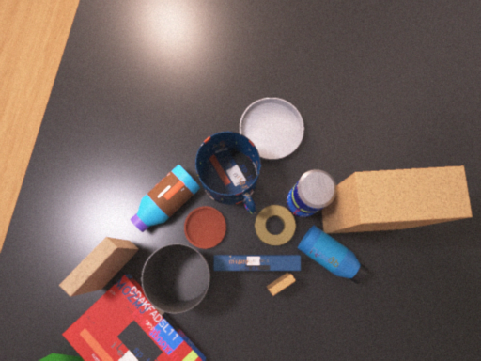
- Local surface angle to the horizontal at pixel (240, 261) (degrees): 0
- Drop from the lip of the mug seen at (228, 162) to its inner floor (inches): 4
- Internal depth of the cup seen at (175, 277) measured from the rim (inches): 4
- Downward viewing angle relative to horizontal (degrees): 79
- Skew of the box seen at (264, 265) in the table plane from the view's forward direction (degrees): 88
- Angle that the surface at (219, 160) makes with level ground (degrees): 0
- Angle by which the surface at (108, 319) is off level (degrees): 0
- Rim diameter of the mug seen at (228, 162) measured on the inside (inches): 4
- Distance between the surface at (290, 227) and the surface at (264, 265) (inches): 3
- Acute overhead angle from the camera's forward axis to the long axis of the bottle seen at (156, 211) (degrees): 44
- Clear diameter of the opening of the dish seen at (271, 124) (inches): 4
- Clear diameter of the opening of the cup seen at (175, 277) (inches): 4
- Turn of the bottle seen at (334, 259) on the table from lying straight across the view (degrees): 35
